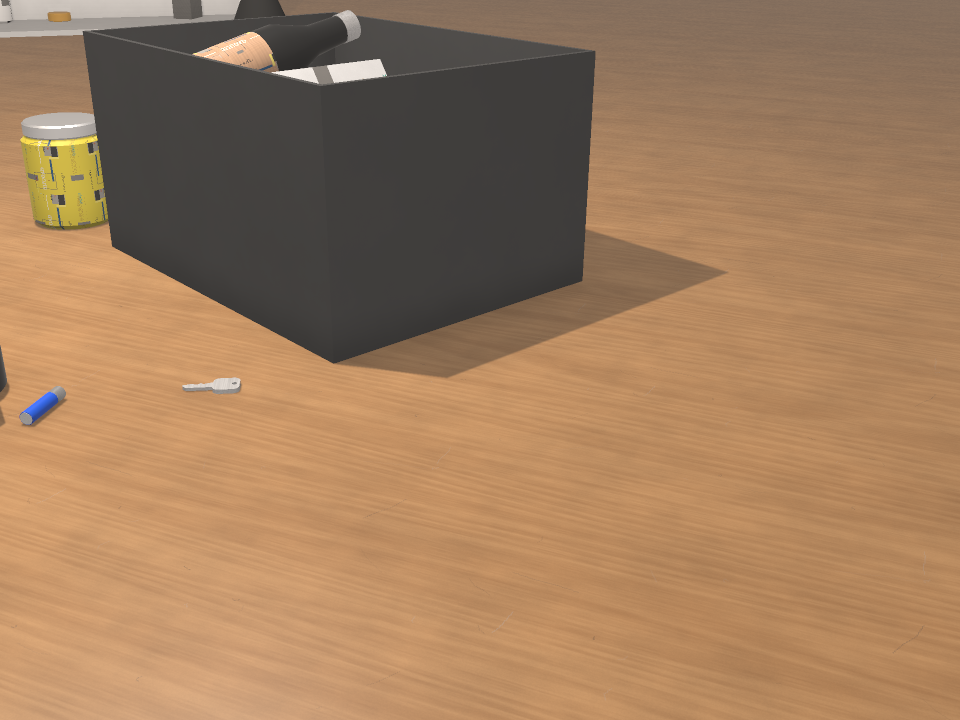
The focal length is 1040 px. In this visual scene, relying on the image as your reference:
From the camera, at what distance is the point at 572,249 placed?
39.51 inches

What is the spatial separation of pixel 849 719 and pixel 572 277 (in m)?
0.592

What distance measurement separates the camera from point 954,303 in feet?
3.237

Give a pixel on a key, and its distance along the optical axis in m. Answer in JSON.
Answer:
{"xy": [217, 386], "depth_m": 0.792}

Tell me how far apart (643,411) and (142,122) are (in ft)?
1.798

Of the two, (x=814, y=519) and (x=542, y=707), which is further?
(x=814, y=519)

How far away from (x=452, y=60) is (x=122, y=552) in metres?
0.657

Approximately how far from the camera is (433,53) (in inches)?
42.97

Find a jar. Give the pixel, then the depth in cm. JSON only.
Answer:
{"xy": [64, 170], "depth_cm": 112.7}

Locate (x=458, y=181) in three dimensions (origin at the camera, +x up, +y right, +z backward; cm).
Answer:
(15.0, -1.8, -87.3)

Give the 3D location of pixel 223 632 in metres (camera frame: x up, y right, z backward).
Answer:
(-0.140, -0.132, -0.536)

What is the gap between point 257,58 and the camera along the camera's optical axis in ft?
3.316

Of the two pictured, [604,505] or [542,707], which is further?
[604,505]

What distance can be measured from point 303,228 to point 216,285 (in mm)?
173

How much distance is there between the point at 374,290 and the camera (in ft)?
2.779

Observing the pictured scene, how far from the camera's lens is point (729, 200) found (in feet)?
4.292

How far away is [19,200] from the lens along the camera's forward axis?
1.263 m

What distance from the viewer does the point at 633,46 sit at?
261.2 cm

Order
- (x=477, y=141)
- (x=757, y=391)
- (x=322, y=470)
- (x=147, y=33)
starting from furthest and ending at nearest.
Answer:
(x=147, y=33) → (x=477, y=141) → (x=757, y=391) → (x=322, y=470)
